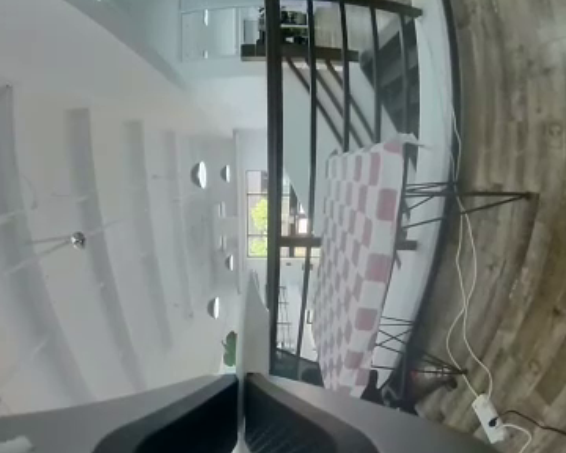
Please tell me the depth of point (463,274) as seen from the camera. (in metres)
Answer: around 1.244 metres
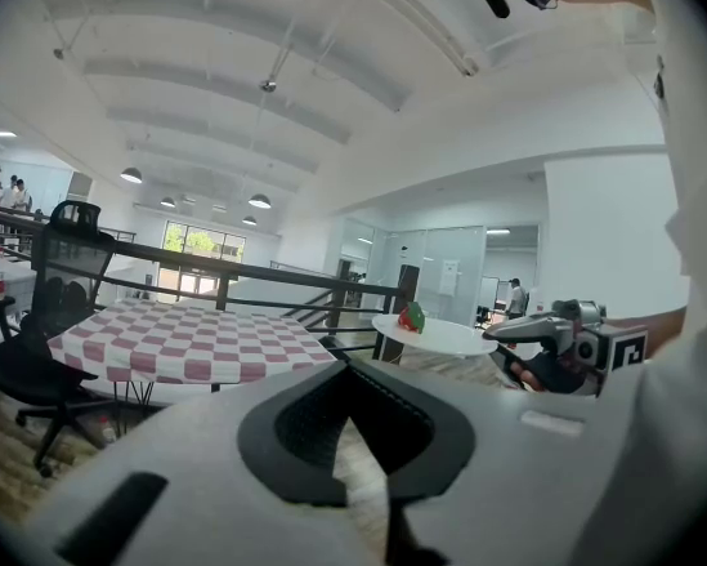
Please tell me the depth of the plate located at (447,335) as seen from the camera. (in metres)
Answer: around 0.259 metres
